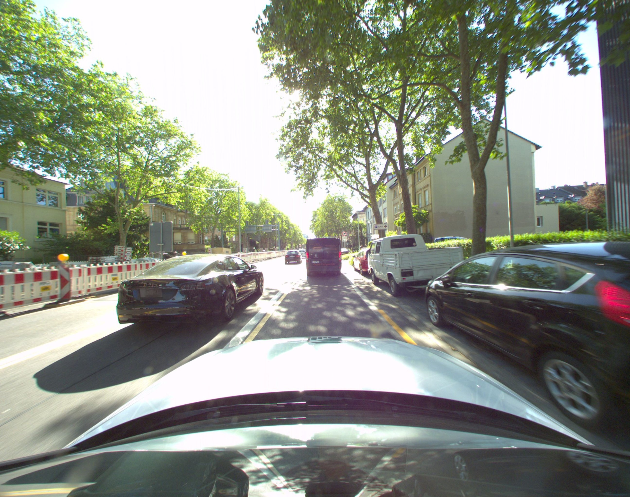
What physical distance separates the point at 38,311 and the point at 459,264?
32.4 ft

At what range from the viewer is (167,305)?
3.86 metres

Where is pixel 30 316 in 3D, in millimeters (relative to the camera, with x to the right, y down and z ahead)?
(-7069, 1677, 5771)

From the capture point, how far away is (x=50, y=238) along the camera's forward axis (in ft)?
77.8

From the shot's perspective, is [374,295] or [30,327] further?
[374,295]

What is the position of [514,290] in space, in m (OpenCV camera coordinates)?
(2.09, 0.46, 2.52)

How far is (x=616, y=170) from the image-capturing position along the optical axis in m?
9.54

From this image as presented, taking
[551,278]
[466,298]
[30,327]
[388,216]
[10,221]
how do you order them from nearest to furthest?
[551,278] → [466,298] → [30,327] → [10,221] → [388,216]

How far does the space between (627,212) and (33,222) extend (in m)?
43.9

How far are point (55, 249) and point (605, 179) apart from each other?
145ft

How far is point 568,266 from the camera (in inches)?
83.6

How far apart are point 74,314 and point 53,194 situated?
108 ft

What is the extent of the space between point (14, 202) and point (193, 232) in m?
22.9

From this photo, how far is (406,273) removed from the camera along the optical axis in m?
6.48

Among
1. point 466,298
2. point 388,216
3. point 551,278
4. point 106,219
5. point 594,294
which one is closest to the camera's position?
point 594,294

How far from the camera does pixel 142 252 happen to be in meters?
35.0

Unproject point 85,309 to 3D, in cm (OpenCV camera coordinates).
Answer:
(-622, 165, 626)

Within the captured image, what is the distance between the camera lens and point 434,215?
28.2m

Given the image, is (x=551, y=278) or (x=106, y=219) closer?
(x=551, y=278)

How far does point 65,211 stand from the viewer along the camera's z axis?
27.2 m

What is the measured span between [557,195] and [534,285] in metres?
77.7

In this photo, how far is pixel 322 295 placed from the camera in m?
7.58
